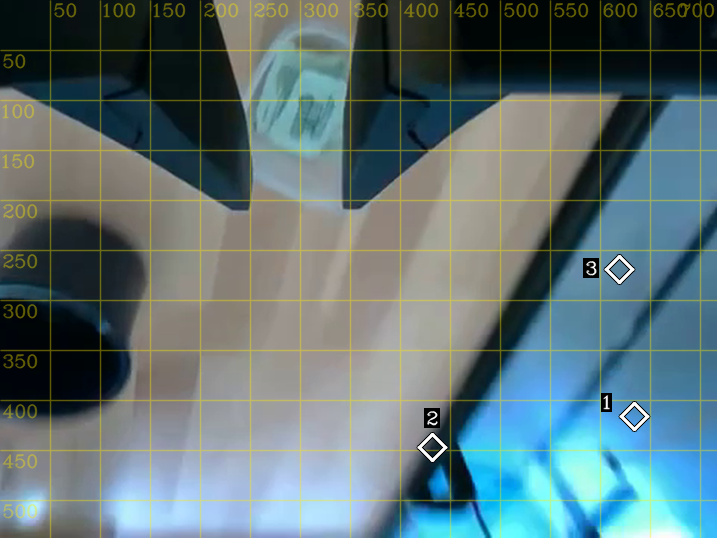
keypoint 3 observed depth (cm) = 159.2
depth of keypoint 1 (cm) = 206.6
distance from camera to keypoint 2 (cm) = 49.7
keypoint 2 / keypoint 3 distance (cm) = 135.2
